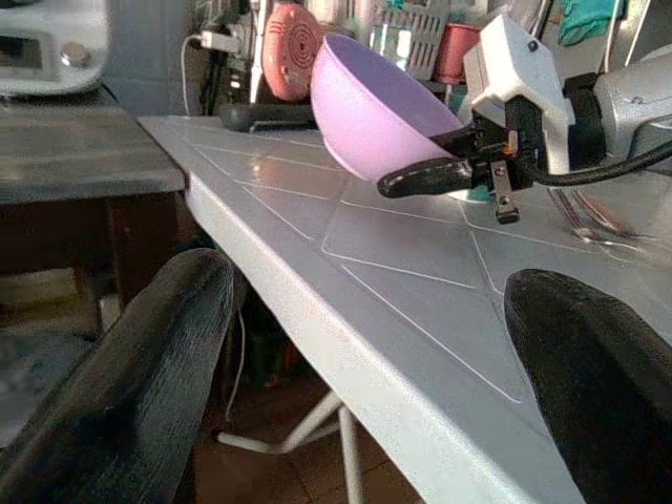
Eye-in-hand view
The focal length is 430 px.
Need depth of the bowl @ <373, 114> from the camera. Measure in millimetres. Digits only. 274
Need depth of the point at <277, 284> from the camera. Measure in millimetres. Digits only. 275
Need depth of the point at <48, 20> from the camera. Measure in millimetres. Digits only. 643
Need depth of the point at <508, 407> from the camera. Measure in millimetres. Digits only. 163
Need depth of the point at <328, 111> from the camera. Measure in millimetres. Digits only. 302
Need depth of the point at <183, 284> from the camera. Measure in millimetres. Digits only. 79
